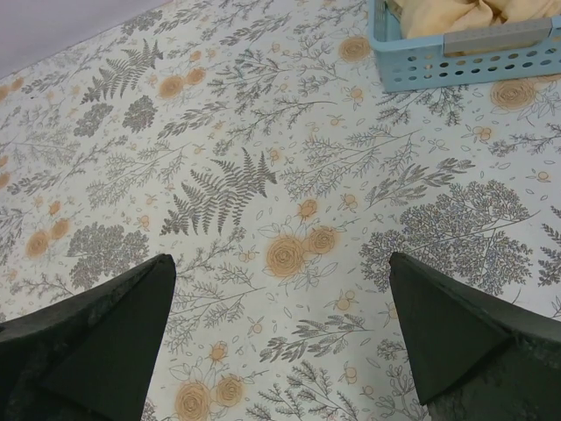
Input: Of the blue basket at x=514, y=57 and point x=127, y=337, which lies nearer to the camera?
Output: point x=127, y=337
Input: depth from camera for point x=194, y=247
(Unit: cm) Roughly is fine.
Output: 43
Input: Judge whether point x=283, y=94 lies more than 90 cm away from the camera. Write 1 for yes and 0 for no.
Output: 0
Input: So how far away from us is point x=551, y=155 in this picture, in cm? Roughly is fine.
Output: 34
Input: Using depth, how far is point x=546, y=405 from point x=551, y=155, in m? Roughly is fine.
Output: 0.35
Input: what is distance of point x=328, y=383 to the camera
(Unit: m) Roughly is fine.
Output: 0.34
